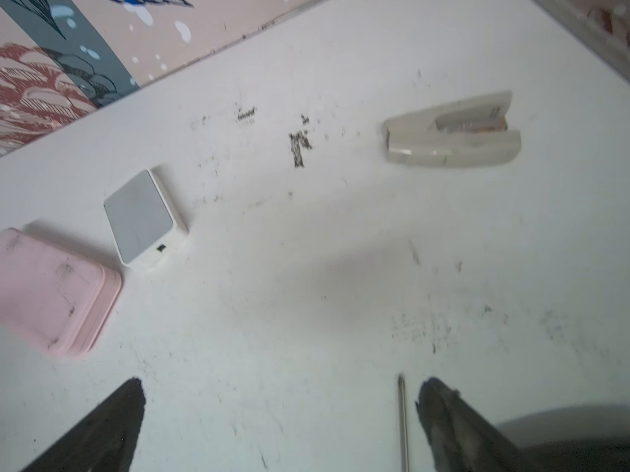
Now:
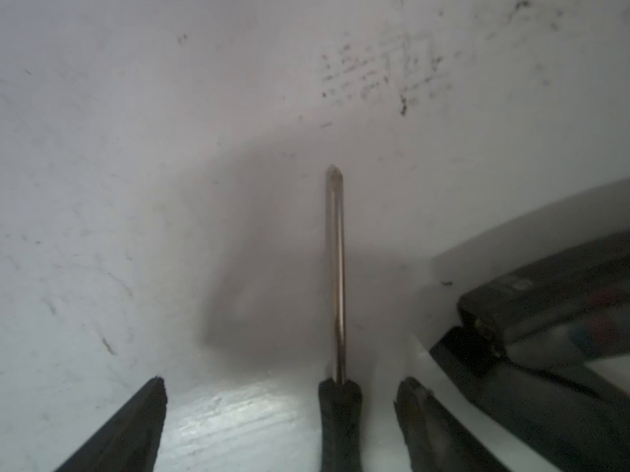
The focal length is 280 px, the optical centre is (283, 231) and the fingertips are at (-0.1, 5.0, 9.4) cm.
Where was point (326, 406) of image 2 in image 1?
out of view
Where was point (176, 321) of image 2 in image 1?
[306, 452]
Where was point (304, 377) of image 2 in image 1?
out of view
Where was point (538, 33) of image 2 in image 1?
[497, 324]
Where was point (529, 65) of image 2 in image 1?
[495, 339]
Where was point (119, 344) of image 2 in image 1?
[271, 462]
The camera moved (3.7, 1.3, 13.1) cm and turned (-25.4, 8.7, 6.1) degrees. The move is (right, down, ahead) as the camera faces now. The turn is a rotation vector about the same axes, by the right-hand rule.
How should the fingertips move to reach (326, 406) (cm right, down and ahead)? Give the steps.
Match in image 1: out of view, so can't triangulate
Estimated depth ≈ 9.9 cm
Right of the camera ≈ 1.5 cm
Down from the camera ≈ 5.8 cm
Offset = (right, down, depth) − fingertips = (1.5, 5.8, 9.9) − (-0.1, 5.0, 9.4) = (1.6, 0.8, 0.5) cm
Between the fingers? yes
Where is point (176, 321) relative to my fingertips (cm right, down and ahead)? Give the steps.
Match in image 1: (306, 452)
Lens distortion: small
With the camera's turn undone = (306, 452) rotated by (25.4, -8.7, -6.1) degrees = (275, 294)
Shift in x = 275 − 176 = 99 px
Pixels from centre = 275 − 283 = -8 px
Depth = (focal length × move right − pixels from centre × move ahead) / shift = (280 × 3.7 − (-8) × 13.1) / 99 = (1036 − (-104.8)) / 99 = 1140.8 / 99 = 11.5 cm
Right of the camera ≈ -4.4 cm
Down from the camera ≈ 3.4 cm
Offset = (right, down, depth) − fingertips = (-4.4, 3.4, 11.5) − (-0.1, 5.0, 9.4) = (-4.3, -1.6, 2.1) cm
Between the fingers? no
